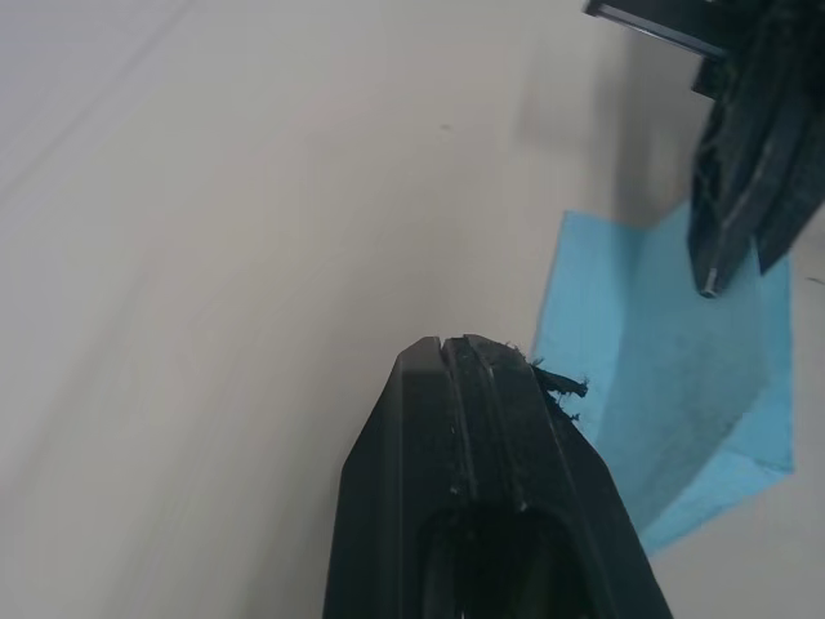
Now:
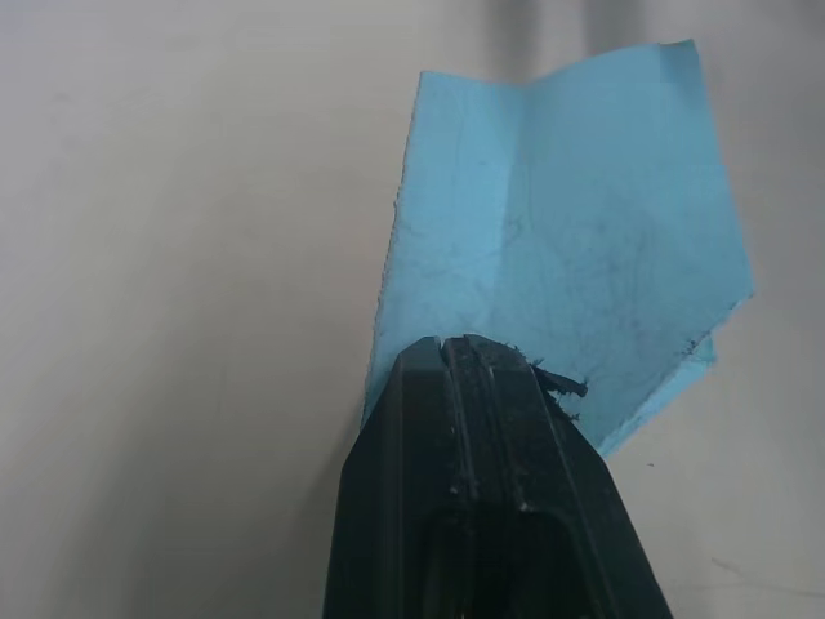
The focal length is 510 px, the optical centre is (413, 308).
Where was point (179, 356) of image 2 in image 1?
hidden
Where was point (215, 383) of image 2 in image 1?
hidden
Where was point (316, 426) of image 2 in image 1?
hidden
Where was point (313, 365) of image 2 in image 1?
hidden
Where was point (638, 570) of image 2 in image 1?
on the gripper
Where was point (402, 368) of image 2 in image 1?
on the gripper
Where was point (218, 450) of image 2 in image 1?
hidden
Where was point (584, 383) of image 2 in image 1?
moved
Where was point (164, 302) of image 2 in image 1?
hidden
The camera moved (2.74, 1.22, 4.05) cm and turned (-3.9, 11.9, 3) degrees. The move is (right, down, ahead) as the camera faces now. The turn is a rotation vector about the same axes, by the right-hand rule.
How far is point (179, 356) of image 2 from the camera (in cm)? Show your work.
Match in image 1: hidden, so can't triangulate
Depth ≈ 10.6 cm
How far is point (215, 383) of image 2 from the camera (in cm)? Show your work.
Match in image 1: hidden, so can't triangulate
Depth ≈ 10.3 cm
